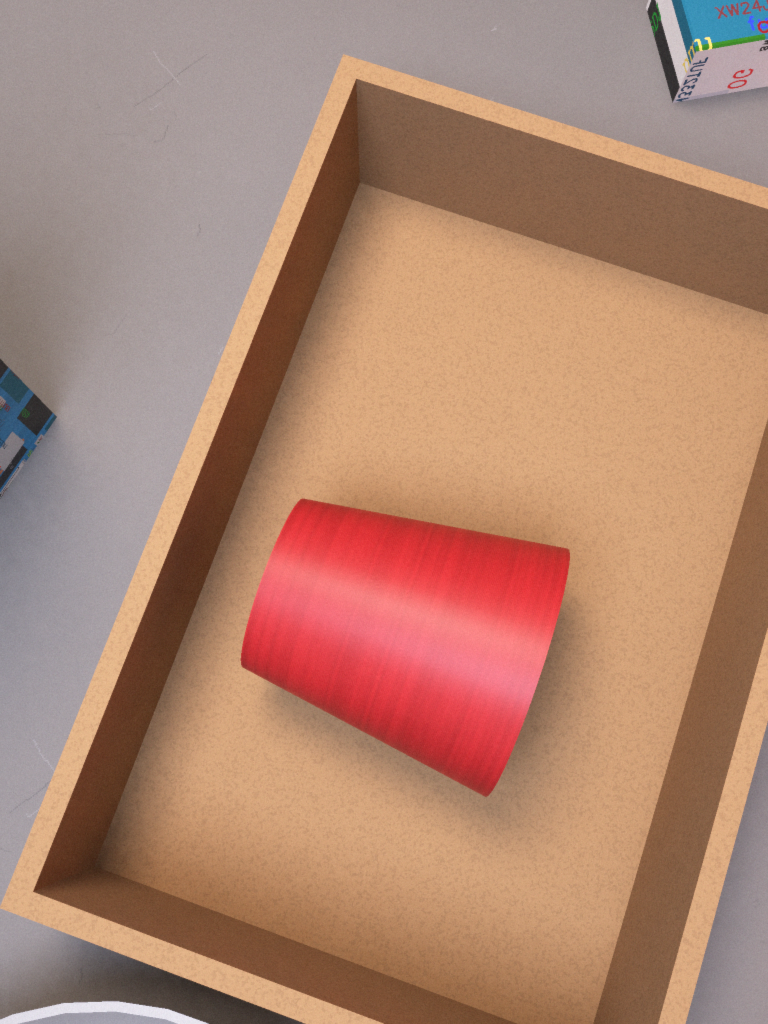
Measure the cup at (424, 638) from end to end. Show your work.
Actual span ≈ 9.0 cm
Endpoints: (260, 584), (538, 676)
Span in pixels = √((538 - 260)² + (676 - 584)²) = 293 px
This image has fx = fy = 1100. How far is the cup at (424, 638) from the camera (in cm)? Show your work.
Distance = focal length × actual span / span in pixels = 1100 × 9.0 / 293 = 33.8 cm
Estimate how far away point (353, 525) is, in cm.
35.4
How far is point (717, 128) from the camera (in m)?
0.462
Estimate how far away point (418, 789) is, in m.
0.402
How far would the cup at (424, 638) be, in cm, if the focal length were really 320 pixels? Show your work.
Distance = focal length × actual span / span in pixels = 320 × 9.0 / 293 = 9.8 cm
